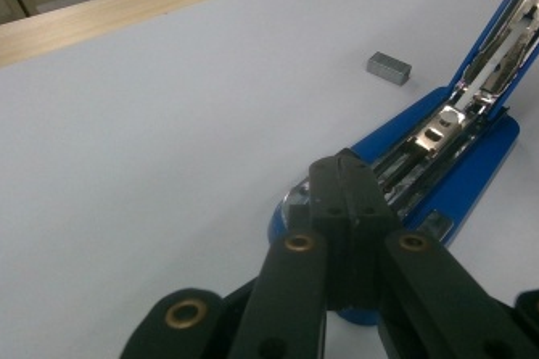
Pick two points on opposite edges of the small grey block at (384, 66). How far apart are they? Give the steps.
Actual span ≈ 2.6 cm
Edge pixels: (368, 59), (408, 77)
Span in pixels = sqrt((408 - 368)^2 + (77 - 59)^2) = 44 px
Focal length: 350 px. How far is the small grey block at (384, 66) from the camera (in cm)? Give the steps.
Depth = focal length * actual span / span in pixels = 350 * 2.6 / 44 = 20.7 cm
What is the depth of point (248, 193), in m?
0.15
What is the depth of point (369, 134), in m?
0.16
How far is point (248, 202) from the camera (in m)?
0.15
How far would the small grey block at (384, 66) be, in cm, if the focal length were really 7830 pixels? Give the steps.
Depth = focal length * actual span / span in pixels = 7830 * 2.6 / 44 = 462.7 cm
